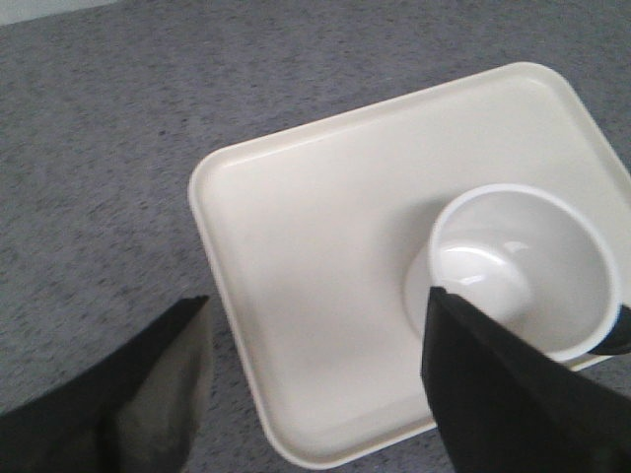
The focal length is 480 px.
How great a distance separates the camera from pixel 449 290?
0.33m

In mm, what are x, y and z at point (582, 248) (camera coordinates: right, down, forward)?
(143, 18, 262)

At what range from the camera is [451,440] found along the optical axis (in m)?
0.10

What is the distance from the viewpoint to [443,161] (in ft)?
1.19

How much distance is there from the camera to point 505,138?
0.37 metres

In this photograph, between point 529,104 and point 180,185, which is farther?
point 529,104

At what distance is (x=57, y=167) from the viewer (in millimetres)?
346

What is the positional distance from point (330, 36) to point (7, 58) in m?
0.25

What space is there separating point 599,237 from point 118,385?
0.823 ft

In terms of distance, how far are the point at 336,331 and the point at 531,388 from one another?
245 millimetres

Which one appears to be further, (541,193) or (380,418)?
(380,418)

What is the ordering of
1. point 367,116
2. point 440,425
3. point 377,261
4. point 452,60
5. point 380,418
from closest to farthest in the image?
1. point 440,425
2. point 380,418
3. point 377,261
4. point 367,116
5. point 452,60

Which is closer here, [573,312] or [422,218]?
[573,312]

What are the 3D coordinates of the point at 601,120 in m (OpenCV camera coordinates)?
(0.225, -0.074, 0.384)

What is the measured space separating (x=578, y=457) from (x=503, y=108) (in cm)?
35.6

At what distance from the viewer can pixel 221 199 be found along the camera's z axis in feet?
1.12

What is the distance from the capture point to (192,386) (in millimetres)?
100

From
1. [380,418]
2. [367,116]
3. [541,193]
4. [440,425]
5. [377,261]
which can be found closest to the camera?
[440,425]

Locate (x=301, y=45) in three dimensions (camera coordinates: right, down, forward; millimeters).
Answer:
(-12, -138, 396)

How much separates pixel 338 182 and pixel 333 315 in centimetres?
9.6

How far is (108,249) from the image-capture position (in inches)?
12.84

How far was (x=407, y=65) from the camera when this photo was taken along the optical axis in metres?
0.39

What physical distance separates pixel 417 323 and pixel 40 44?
35.5 centimetres
